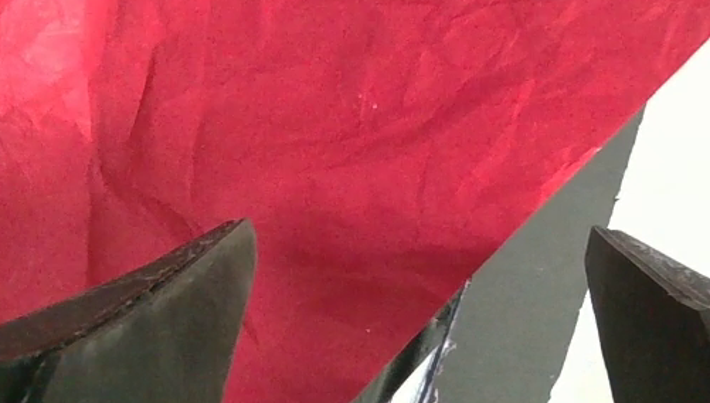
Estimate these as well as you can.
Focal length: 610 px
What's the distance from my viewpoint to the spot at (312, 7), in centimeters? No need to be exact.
The depth of the spot at (312, 7) is 19cm.
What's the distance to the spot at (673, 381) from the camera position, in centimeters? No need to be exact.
Measured from the camera, the spot at (673, 381) is 9cm away.
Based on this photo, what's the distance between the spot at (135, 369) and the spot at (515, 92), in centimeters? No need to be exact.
The real-world distance between the spot at (135, 369) and the spot at (515, 92) is approximately 11cm.
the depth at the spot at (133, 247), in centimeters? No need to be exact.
The estimated depth of the spot at (133, 247) from the camera is 20cm.
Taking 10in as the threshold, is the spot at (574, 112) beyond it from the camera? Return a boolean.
false
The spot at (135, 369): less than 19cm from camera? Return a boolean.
true
